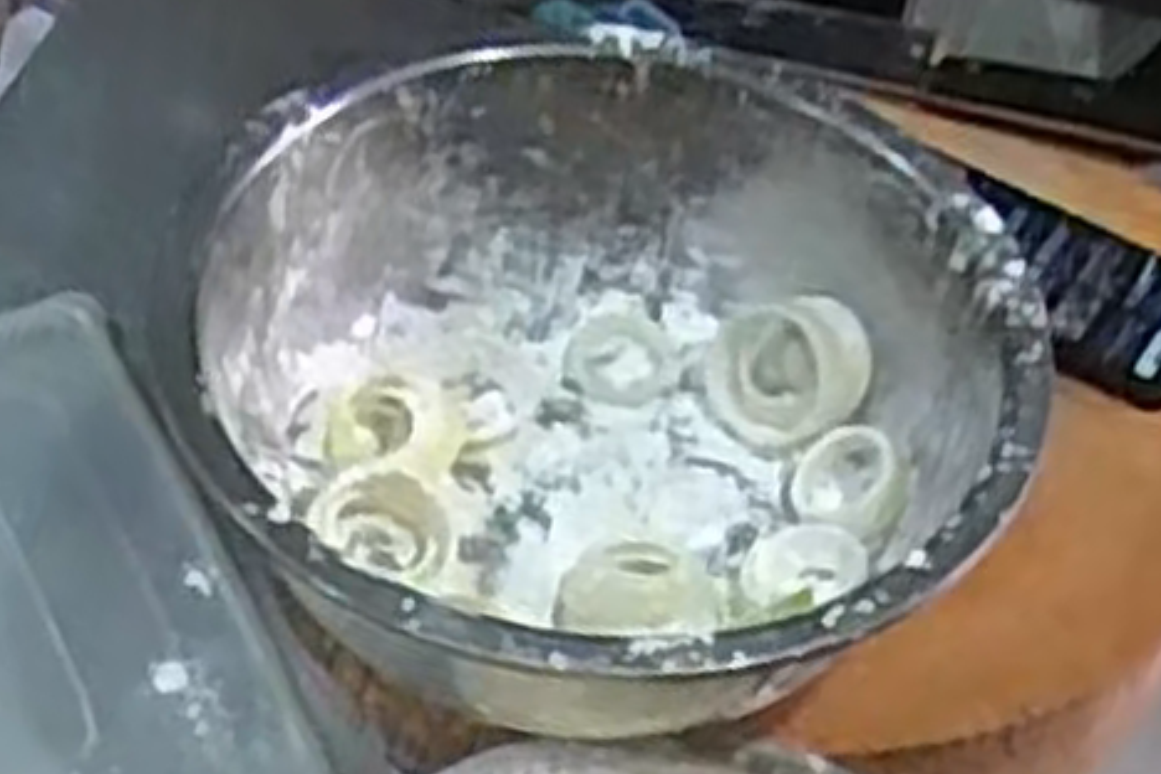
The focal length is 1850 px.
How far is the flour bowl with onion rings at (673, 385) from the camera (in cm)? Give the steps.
Opposite edges: (192, 385), (1055, 385)
Actual size ≈ 29.5 cm
Size in the image = 1055 − 192 = 863 px
Distance from the camera = focal length × actual size / size in the image = 1850 × 29.5 / 863 = 63.2 cm
